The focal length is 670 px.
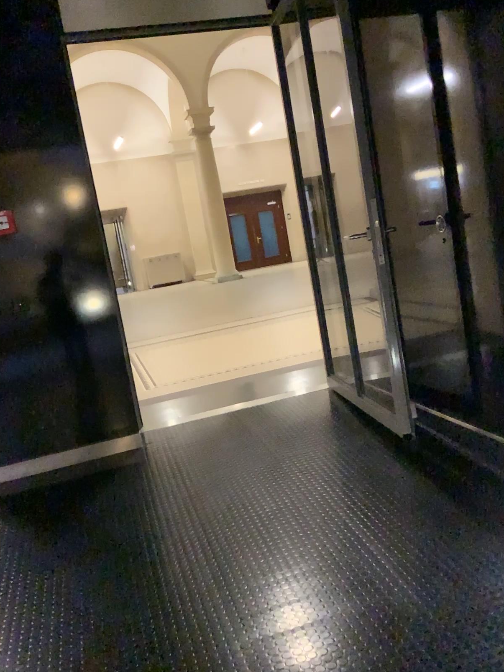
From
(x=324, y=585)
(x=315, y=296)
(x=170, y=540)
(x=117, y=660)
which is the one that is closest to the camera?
(x=117, y=660)

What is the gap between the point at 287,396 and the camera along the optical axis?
469 cm

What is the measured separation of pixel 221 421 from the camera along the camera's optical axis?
14.2 ft

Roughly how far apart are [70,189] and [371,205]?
5.73 feet

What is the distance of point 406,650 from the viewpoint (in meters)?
2.03

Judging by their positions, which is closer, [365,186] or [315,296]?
[365,186]

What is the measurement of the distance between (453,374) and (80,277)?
7.07ft

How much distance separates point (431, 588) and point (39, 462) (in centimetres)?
242

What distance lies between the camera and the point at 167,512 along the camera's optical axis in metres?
3.13

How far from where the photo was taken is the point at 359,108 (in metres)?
3.13

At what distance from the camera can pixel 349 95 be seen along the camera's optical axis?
3.14 m

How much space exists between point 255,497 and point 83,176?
2.07m

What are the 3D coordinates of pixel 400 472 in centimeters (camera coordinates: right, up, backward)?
(71, -65, -320)

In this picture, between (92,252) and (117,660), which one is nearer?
(117,660)

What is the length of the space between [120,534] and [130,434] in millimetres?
1034

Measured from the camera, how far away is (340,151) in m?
4.17

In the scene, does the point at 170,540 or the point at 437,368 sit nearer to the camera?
the point at 170,540

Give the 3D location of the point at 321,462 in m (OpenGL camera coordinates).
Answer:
(0.36, -0.65, -3.43)

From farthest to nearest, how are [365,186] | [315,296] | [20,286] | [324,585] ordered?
[315,296] → [20,286] → [365,186] → [324,585]

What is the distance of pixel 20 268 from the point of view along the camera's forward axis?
3.82 m

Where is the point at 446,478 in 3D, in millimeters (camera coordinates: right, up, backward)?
(891, -649, -3066)

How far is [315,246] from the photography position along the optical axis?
444 cm

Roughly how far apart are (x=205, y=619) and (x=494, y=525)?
3.82 ft
